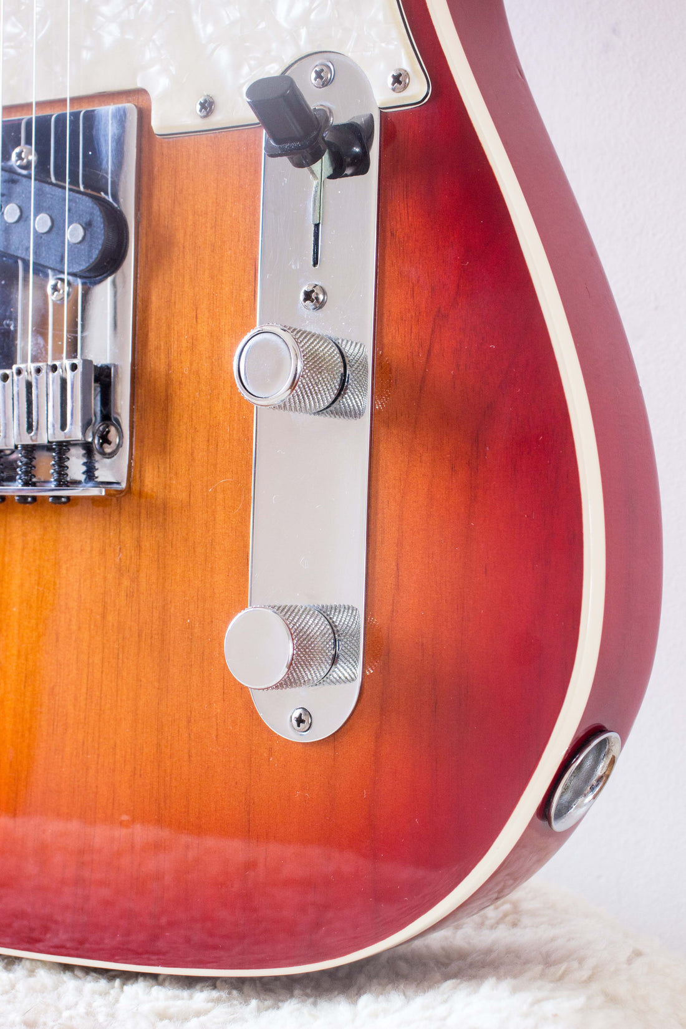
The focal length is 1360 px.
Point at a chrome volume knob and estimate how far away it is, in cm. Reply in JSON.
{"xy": [281, 647], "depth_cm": 30.2}
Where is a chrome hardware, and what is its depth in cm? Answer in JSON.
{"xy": [335, 433], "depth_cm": 32.2}
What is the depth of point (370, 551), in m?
0.32
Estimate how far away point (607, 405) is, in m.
0.30
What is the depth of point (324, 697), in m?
0.32
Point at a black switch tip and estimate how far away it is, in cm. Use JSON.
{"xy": [287, 120], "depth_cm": 30.3}
